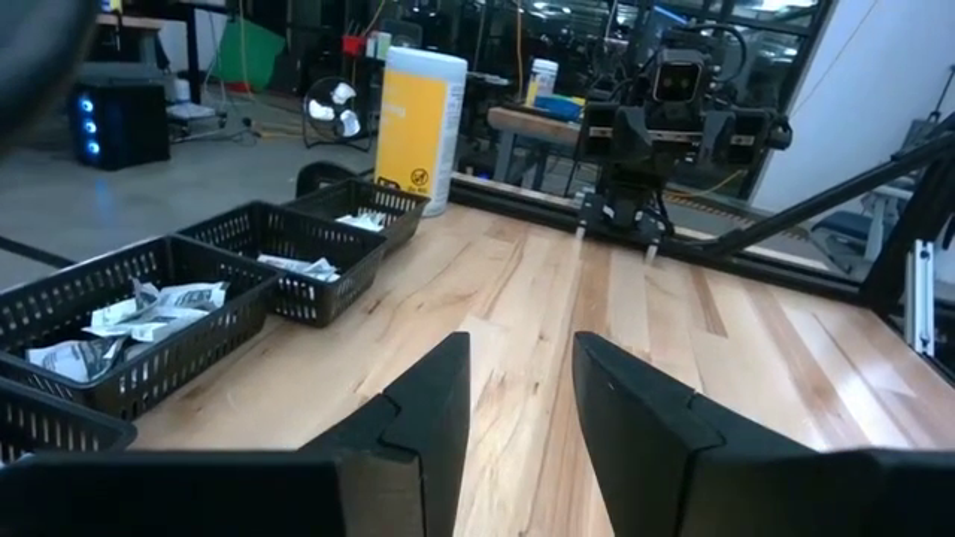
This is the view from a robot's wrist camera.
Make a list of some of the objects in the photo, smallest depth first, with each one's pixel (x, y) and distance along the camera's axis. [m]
black plastic basket: [32, 421]; 0.231 m
white plastic packet: [81, 361]; 0.301 m
black plastic basket: [51, 309]; 0.316 m
white plastic packet: [118, 312]; 0.334 m
white plastic packet: [209, 297]; 0.367 m
white plastic packet: [323, 270]; 0.454 m
wooden workbench: [818, 373]; 0.481 m
black plastic basket: [254, 228]; 0.486 m
white plastic packet: [369, 221]; 0.553 m
black plastic basket: [402, 211]; 0.610 m
yellow and white canister: [423, 91]; 0.617 m
yellow and white canister: [543, 73]; 2.100 m
black computer tower: [112, 126]; 2.789 m
wooden workbench: [152, 24]; 3.070 m
black fan: [329, 109]; 3.946 m
red container: [352, 45]; 4.048 m
green fabric: [263, 45]; 4.789 m

